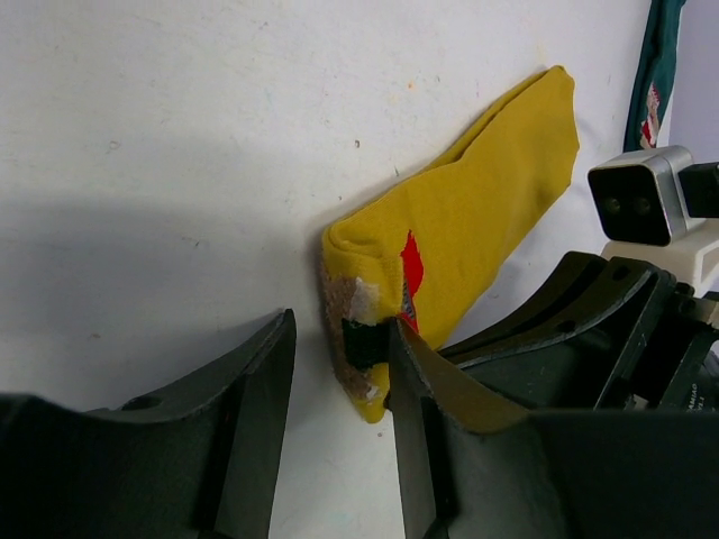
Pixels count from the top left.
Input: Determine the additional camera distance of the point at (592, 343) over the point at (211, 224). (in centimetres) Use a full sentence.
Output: The point at (592, 343) is more remote from the camera than the point at (211, 224) by 5.1cm.
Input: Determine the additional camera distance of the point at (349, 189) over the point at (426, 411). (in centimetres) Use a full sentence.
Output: The point at (349, 189) is more remote from the camera than the point at (426, 411) by 9.9cm.
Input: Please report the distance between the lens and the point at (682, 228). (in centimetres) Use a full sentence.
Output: The camera depth at the point at (682, 228) is 20.0cm.
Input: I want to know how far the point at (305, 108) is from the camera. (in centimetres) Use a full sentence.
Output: From the lens, the point at (305, 108) is about 15.2cm away.
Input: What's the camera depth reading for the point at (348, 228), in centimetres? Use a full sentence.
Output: Along the camera's viewing axis, the point at (348, 228) is 15.6cm out.
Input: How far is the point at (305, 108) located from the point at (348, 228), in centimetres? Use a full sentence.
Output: The Euclidean distance from the point at (305, 108) to the point at (348, 228) measures 4.4cm.
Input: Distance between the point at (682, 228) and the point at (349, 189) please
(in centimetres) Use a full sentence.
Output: The distance of the point at (682, 228) from the point at (349, 189) is about 15.6cm.
